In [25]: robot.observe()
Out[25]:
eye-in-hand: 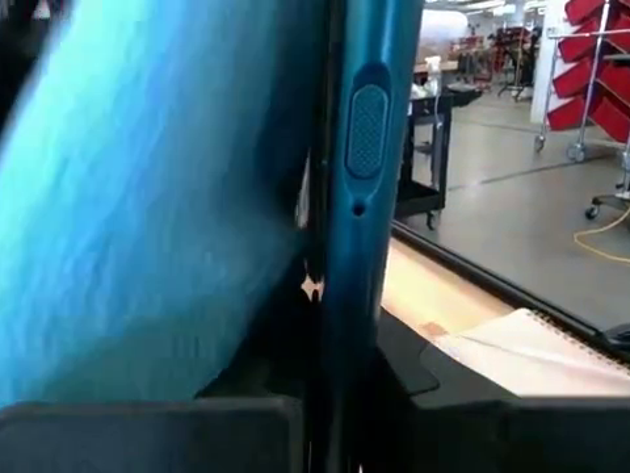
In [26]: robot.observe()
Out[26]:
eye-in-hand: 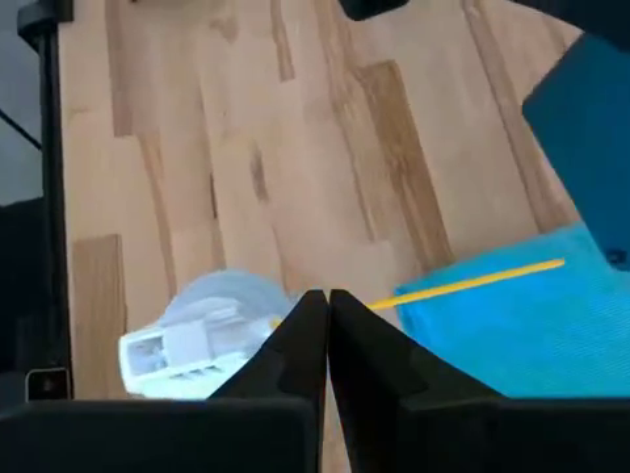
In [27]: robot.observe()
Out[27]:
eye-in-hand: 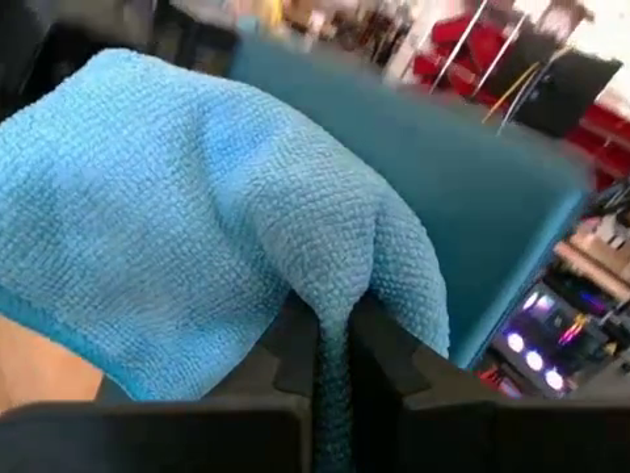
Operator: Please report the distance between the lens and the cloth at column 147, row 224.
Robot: 106 millimetres
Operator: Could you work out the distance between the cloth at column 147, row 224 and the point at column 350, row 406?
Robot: 66 millimetres
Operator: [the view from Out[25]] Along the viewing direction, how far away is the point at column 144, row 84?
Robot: 59 millimetres
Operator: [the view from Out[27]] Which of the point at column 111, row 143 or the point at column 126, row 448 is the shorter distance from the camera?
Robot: the point at column 126, row 448
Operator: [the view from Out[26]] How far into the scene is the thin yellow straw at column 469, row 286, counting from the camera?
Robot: 313 millimetres
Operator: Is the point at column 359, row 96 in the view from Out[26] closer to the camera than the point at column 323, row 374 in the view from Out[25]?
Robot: no
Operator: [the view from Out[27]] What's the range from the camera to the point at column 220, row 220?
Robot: 108 millimetres
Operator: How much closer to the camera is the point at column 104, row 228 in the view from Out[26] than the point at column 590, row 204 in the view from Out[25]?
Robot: 2674 millimetres
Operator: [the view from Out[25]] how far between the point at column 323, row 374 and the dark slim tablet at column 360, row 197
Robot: 30 millimetres
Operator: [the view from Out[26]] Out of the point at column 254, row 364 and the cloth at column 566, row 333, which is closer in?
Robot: the point at column 254, row 364
